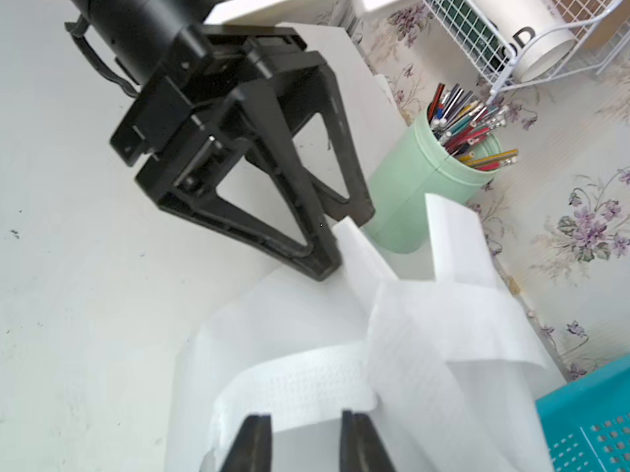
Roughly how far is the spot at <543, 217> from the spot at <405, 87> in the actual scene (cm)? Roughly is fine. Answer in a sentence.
The distance separating the spot at <543, 217> and the spot at <405, 87> is roughly 30 centimeters.
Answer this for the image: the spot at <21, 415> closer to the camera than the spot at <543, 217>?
yes
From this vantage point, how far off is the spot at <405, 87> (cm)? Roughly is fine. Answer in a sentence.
Relative to the camera, the spot at <405, 87> sits at a depth of 77 centimeters.
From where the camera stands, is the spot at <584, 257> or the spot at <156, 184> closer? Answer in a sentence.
In the depth comparison of the spot at <584, 257> and the spot at <156, 184>, the closer one is the spot at <156, 184>.
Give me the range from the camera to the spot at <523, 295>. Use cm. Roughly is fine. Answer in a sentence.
The camera's distance to the spot at <523, 295> comes out to 66 centimeters.
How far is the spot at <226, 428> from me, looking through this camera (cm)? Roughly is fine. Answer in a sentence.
In camera coordinates, the spot at <226, 428> has a depth of 20 centimeters.
